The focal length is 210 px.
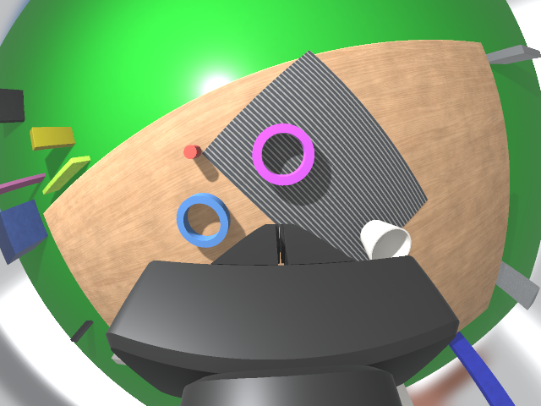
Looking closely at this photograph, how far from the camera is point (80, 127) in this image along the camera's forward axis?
118.2 centimetres

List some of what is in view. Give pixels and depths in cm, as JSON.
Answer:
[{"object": "cylinder", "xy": [192, 151], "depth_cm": 34.9}, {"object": "cup", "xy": [387, 242], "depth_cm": 40.1}]

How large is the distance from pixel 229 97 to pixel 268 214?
0.233 metres

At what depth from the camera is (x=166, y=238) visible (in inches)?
16.66

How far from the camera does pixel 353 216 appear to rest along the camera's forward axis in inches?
16.03

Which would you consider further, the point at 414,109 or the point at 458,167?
the point at 458,167

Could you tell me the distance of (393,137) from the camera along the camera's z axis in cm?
36.5

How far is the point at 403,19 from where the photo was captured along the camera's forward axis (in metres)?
0.961

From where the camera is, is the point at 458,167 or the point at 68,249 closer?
the point at 458,167

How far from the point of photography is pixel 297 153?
0.376 m

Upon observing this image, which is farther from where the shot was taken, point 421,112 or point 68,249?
point 68,249

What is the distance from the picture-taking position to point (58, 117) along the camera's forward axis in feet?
3.743

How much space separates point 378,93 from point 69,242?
90.7 centimetres

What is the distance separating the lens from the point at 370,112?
354 mm

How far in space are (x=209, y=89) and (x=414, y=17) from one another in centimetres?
176.1

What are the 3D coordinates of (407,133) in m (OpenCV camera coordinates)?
(0.288, -0.146, 0.362)

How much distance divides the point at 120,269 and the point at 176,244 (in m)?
0.217

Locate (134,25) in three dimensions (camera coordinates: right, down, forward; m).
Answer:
(-1.057, -1.380, 0.983)
